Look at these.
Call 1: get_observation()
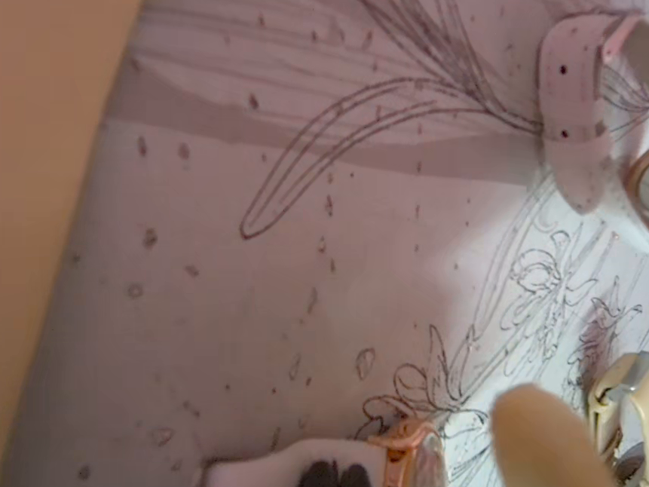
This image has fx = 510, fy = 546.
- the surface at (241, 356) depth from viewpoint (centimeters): 9.0
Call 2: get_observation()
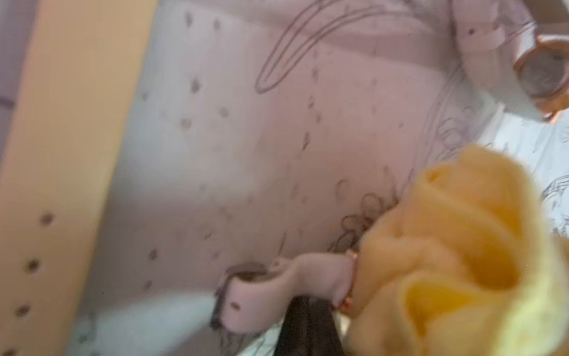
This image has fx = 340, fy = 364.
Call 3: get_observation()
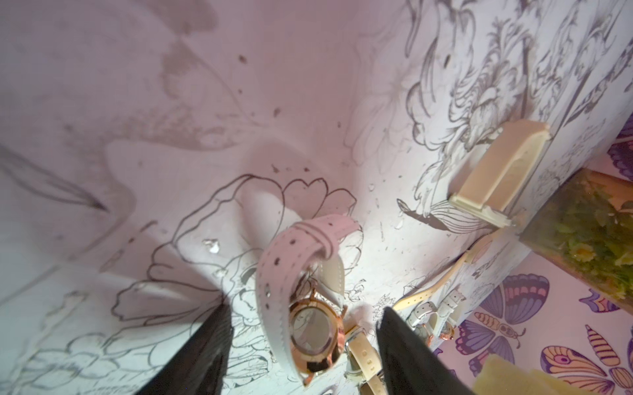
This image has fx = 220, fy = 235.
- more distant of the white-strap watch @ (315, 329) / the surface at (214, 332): white-strap watch @ (315, 329)
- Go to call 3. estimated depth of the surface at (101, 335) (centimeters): 7.1
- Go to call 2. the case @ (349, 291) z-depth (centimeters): 9.7
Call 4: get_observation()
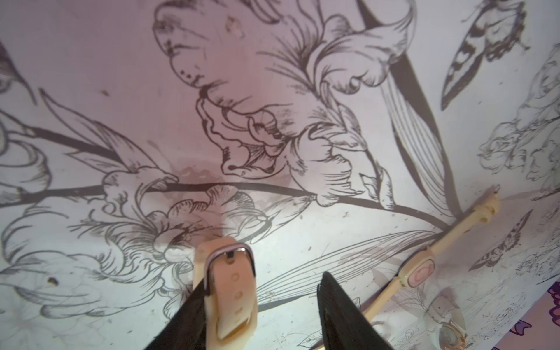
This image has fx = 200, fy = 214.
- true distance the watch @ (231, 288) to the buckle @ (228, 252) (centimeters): 1.3
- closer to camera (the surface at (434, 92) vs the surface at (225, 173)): surface at (225, 173)
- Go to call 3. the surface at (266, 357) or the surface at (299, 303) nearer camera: surface at (299, 303)
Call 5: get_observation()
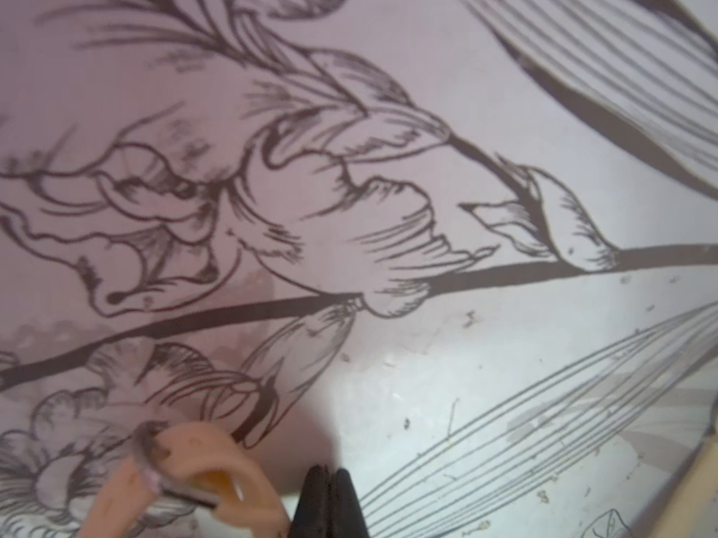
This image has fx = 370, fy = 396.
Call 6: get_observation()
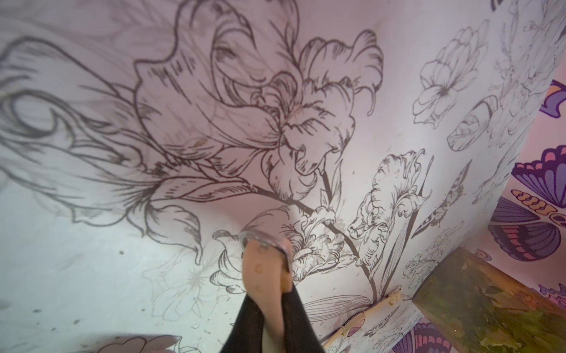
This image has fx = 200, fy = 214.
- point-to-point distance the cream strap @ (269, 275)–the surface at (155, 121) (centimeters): 6.3
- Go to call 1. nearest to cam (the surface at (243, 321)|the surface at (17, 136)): surface at (17, 136)
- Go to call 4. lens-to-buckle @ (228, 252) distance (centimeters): 8.6
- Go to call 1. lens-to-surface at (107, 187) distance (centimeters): 6.8
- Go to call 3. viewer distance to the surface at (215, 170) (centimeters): 6.3
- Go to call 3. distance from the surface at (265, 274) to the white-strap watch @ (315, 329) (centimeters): 6.0
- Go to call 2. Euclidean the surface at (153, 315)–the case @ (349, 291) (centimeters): 4.9
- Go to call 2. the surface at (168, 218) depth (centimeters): 7.6
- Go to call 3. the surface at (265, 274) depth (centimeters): 6.4
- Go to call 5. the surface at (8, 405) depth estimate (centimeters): 7.0
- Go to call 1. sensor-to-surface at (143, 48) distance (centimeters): 6.5
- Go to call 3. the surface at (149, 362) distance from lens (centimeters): 8.8
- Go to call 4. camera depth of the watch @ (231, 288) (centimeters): 8.2
